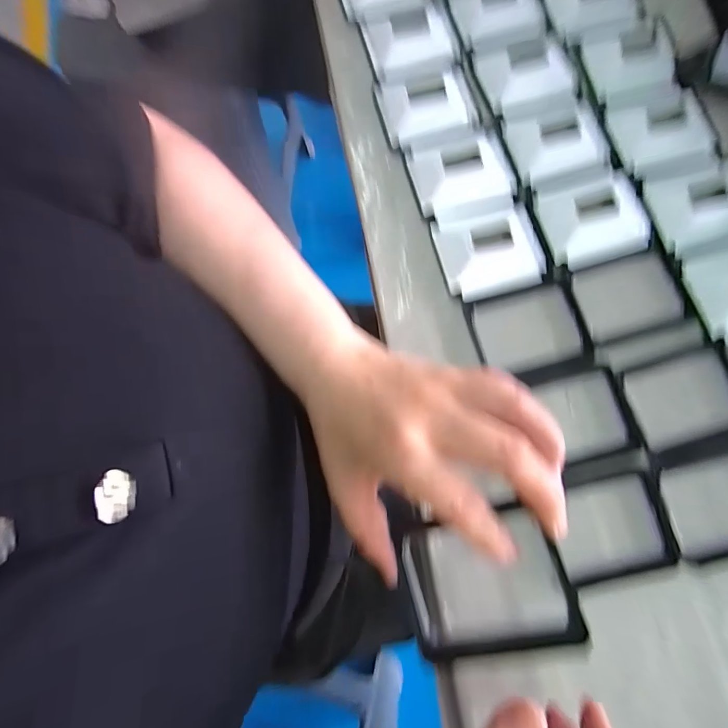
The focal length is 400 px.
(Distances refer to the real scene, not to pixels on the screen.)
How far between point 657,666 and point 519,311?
251 mm

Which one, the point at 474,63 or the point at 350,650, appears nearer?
the point at 474,63

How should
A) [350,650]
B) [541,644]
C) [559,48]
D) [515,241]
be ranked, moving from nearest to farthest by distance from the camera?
[541,644], [515,241], [559,48], [350,650]

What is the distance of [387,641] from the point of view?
0.43m

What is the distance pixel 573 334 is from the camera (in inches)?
11.67

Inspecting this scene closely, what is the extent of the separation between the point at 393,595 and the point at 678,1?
583 millimetres

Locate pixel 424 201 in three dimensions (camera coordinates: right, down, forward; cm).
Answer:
(4.7, -12.6, 31.2)

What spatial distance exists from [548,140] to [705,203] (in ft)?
0.41

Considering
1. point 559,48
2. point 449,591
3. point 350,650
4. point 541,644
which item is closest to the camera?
point 541,644

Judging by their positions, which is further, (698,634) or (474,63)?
(474,63)

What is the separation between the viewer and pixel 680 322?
0.30 m

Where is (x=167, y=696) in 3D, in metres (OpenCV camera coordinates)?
(-0.081, 0.137, 0.166)

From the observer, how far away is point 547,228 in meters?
0.30

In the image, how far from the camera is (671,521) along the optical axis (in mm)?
266

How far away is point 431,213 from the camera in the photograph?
0.31m

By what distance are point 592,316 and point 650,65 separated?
0.757 feet

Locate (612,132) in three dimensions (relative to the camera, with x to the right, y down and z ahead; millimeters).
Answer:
(203, -190, 330)

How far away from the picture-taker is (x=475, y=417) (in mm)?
178

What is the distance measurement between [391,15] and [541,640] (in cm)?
47.0

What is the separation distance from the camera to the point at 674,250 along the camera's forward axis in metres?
0.31

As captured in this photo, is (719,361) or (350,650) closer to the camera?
(719,361)

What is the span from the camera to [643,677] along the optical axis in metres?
0.26

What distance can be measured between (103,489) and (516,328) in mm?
265
